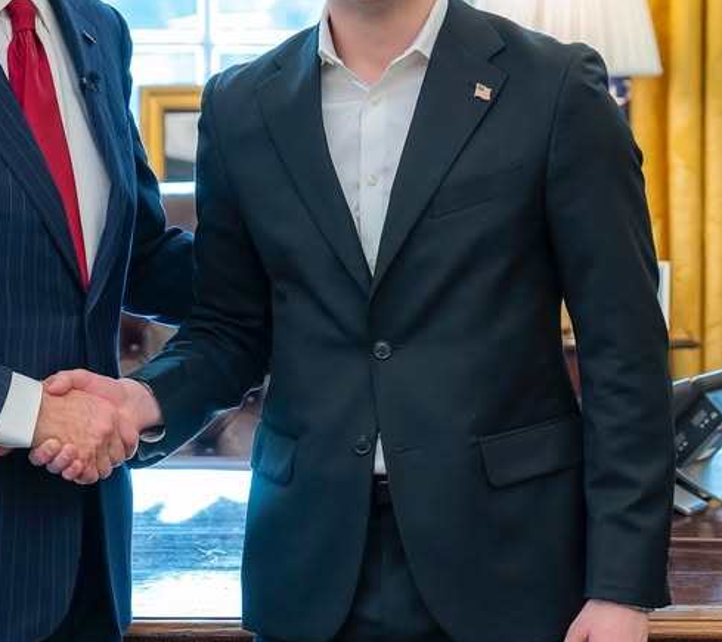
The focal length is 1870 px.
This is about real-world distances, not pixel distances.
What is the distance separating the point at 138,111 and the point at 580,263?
9.44 feet

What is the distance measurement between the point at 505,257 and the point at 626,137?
18 centimetres

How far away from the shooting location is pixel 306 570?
1877mm

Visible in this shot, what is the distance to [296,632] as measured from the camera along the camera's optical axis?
1.89 metres

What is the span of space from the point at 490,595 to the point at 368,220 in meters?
0.39

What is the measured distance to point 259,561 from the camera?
1.93 meters

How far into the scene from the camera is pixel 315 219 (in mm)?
1880

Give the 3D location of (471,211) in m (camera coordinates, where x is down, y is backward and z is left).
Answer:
(-0.11, -1.83, -0.11)

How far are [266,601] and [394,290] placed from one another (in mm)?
348

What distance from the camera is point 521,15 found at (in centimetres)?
412

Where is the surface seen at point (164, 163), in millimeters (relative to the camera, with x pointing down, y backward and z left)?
(-386, -4542, 480)

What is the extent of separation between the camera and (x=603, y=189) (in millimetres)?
1832

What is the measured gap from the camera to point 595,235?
1.83 meters

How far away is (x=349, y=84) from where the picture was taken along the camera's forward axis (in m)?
1.94

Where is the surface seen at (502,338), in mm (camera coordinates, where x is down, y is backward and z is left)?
(17, -1849, -139)

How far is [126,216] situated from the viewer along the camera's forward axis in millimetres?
2006

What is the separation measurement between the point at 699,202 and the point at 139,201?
261 cm

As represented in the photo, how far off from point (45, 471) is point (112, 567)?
0.14 meters
